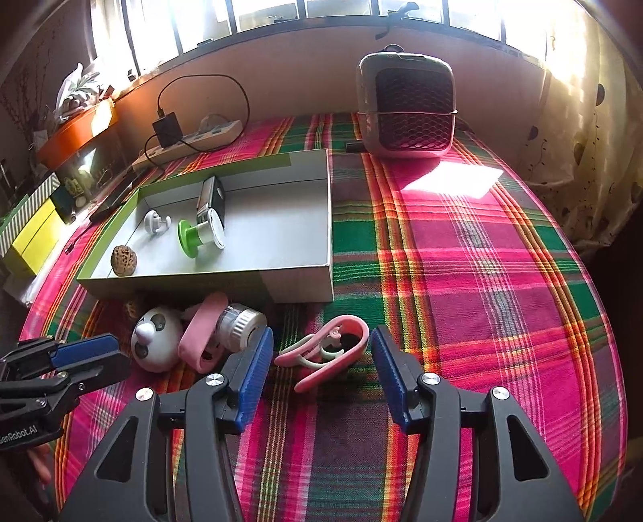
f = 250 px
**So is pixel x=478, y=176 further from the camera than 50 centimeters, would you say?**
no

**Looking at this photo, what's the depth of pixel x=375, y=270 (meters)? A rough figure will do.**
0.16 meters

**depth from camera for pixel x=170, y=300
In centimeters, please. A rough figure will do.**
16 centimeters

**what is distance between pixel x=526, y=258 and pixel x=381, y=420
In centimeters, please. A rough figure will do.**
17 centimeters

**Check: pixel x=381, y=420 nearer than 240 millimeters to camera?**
yes

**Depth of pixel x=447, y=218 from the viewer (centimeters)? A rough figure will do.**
19 centimeters

